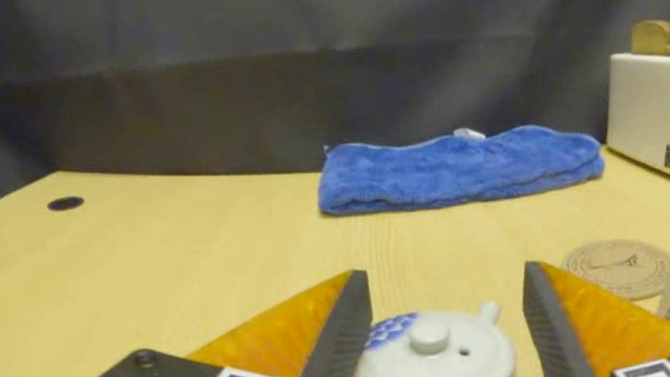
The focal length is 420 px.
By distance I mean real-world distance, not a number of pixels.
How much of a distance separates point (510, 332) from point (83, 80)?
703 millimetres

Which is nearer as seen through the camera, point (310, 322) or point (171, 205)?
point (310, 322)

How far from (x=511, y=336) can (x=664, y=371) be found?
0.175 meters

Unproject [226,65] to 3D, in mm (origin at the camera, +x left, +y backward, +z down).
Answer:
(165, -566, -193)

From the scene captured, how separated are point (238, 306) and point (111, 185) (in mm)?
433

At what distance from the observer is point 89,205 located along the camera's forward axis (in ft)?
1.679

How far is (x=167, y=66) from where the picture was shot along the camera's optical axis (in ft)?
1.873

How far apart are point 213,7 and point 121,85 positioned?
0.684ft

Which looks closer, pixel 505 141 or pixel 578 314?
pixel 578 314

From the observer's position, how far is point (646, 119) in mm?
424

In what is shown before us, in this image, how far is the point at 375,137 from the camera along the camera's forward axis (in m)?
0.596

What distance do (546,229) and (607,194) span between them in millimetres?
118

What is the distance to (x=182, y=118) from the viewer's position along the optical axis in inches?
23.64

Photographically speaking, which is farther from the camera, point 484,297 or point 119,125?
point 119,125

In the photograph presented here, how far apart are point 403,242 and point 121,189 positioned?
445mm

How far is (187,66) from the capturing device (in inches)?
22.42

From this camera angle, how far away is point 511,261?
30.7 cm

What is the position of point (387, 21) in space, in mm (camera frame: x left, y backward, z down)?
(-68, -533, -265)

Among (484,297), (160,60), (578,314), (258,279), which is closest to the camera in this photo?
(578,314)

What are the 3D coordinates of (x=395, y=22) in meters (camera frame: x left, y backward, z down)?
(-0.079, -0.532, -0.264)

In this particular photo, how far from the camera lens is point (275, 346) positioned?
106 mm

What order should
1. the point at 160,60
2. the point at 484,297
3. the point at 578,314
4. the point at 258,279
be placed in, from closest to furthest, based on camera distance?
the point at 578,314
the point at 484,297
the point at 258,279
the point at 160,60

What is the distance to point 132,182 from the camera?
2.011ft
